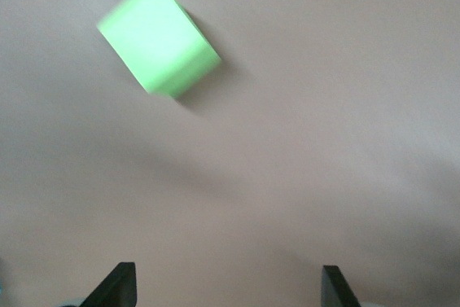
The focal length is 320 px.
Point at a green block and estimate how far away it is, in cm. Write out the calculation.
Position in the image: (150, 31)
Endpoints: (126, 65), (188, 16)
Apparent size = √((188 - 126)² + (65 - 16)²) = 79 px
Real size ≈ 6.1 cm
Depth = focal length · real size / apparent size = 320 · 6.1 / 79 = 24.7 cm
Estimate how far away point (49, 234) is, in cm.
33.2
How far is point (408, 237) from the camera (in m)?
0.310
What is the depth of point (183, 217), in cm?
32.1
